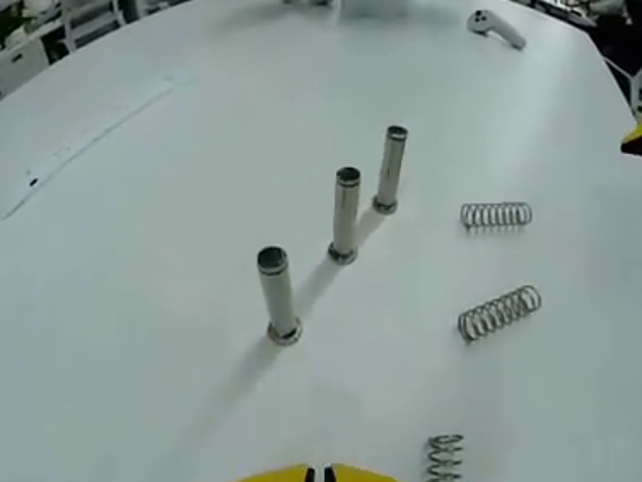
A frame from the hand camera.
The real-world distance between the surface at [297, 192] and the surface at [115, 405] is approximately 17.6 cm.
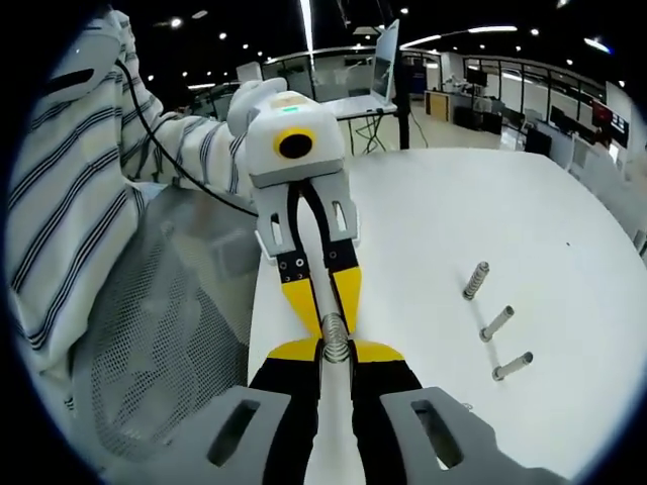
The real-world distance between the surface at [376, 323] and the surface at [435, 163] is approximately 47.8 cm.
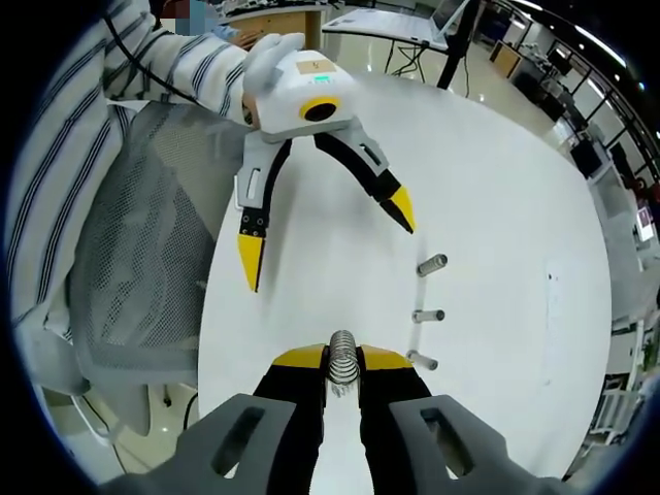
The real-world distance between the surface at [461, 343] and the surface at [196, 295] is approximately 37.5 cm.
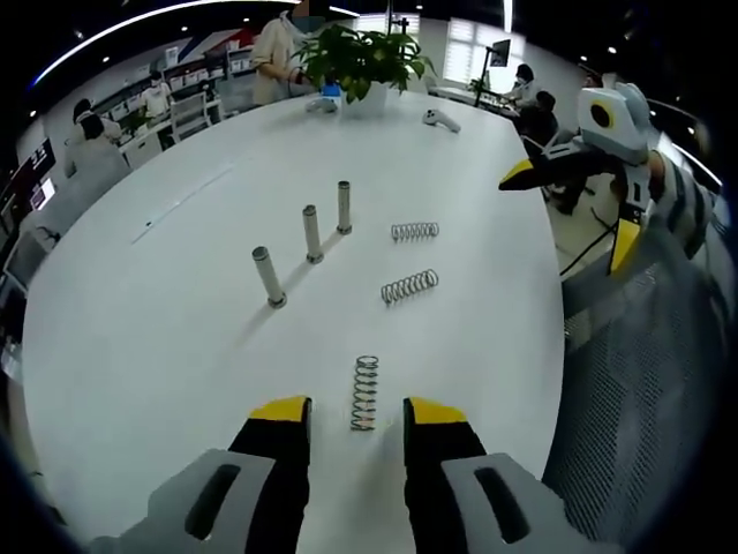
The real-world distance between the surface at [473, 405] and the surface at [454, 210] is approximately 24.7 cm.
